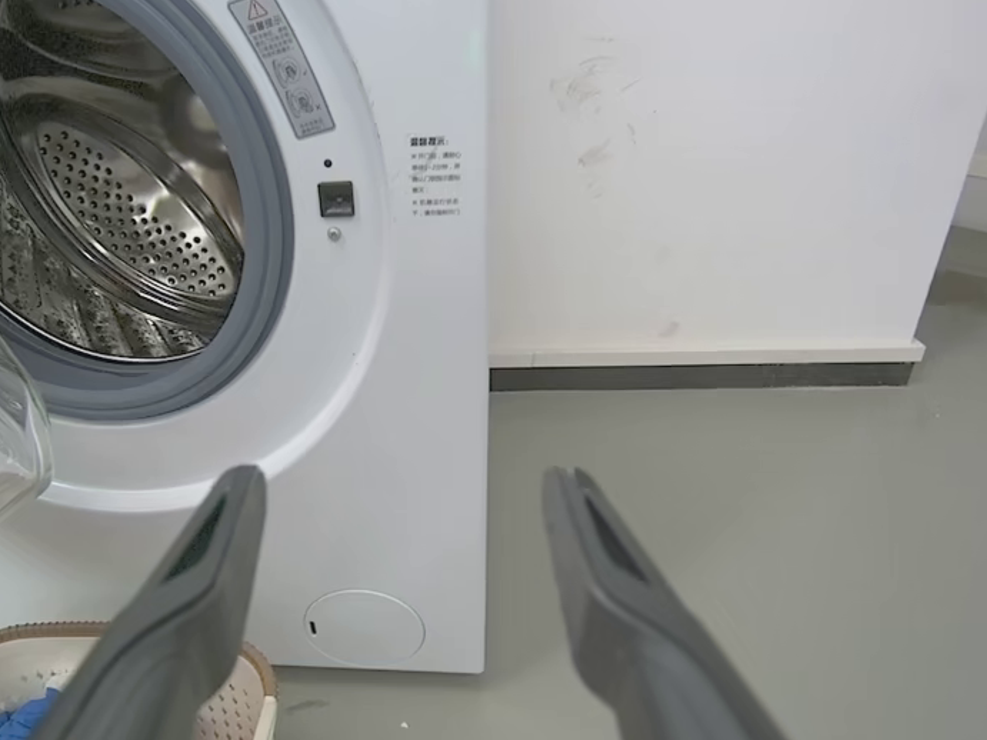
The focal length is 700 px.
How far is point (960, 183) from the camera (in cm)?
94.4
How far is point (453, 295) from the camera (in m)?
0.46
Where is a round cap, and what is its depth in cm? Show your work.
Location: (364, 627)
Edge pixels: (305, 627), (424, 631)
Span in pixels = √((424 − 305)² + (631 − 627)²) = 119 px
Physical span ≈ 11.2 cm
Depth = focal length × physical span / span in pixels = 700 × 11.2 / 119 = 65.9 cm
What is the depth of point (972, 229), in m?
1.41
